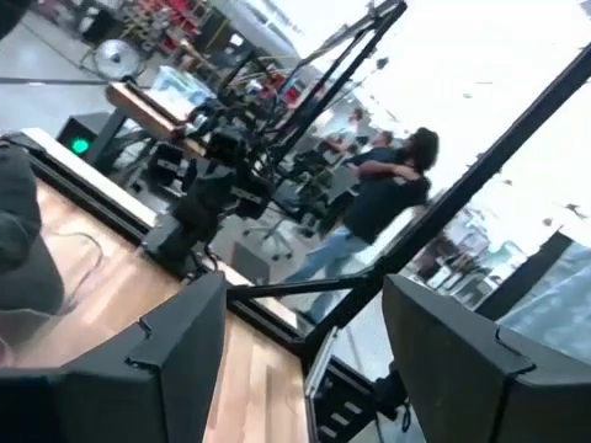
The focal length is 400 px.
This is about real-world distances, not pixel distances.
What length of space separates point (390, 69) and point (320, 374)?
13.850 ft

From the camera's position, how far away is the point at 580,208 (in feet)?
13.87

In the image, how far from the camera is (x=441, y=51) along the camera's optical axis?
4.26 metres

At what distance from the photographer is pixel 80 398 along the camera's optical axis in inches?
1.54

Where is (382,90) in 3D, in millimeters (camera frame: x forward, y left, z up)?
(4454, -951, 1445)

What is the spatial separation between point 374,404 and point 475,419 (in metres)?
0.97

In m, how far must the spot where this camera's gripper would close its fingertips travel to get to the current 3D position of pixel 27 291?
0.42

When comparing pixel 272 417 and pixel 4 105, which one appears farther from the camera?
pixel 4 105

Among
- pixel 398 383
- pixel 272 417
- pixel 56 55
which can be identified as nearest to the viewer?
pixel 272 417

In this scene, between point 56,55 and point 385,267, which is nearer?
point 385,267

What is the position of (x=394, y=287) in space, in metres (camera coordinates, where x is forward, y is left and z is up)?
(0.098, -0.024, -0.016)

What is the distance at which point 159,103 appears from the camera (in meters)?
1.88

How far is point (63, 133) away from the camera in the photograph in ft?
6.26

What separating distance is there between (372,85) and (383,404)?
13.290 feet

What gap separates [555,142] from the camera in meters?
4.21

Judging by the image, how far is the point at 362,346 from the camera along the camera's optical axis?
388.7cm

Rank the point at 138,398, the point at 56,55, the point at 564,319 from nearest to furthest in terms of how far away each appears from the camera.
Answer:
the point at 138,398, the point at 564,319, the point at 56,55

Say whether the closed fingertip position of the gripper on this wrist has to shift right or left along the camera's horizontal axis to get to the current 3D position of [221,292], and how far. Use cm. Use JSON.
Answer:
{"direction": "left", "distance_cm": 2.3}

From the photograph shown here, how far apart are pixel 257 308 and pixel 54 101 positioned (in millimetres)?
3051

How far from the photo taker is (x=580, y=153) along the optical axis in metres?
4.05

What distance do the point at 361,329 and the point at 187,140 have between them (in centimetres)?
311.5

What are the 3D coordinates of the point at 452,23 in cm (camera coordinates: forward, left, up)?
(411.6, -158.9, 200.7)

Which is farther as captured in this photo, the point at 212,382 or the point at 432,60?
the point at 432,60

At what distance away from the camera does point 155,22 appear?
4446 mm

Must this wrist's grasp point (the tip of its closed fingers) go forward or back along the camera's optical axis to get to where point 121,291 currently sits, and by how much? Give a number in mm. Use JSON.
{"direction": "forward", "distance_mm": 518}

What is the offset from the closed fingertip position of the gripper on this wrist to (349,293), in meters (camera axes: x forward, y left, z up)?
(0.737, -0.106, -0.132)

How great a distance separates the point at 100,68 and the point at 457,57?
12.467 feet
